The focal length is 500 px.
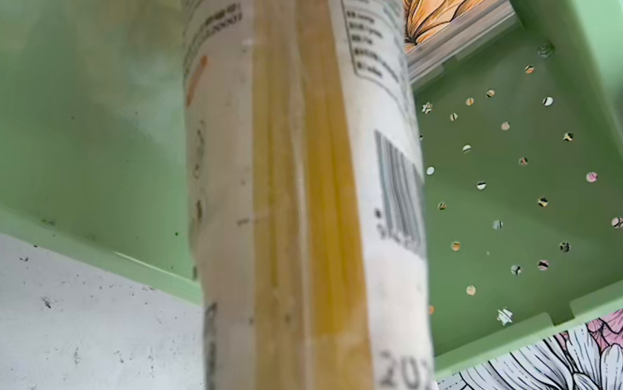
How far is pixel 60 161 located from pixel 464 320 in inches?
9.54

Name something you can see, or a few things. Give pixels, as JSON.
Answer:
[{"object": "red-ended clear bag", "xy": [310, 199]}]

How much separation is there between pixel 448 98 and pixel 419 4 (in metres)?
0.340

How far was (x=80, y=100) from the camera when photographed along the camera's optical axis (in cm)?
17.4

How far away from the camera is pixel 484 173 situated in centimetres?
33.8

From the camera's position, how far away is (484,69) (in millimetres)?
367

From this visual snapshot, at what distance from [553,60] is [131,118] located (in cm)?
28.0

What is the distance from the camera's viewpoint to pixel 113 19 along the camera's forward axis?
0.207m

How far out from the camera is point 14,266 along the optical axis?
0.874 feet

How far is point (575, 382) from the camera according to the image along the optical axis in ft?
1.994

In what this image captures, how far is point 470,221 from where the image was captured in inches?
13.08

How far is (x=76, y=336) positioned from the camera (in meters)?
0.277

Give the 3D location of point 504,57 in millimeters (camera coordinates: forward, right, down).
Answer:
(360, 142, -96)

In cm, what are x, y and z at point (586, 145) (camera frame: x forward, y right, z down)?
(30.0, 16.8, -2.9)
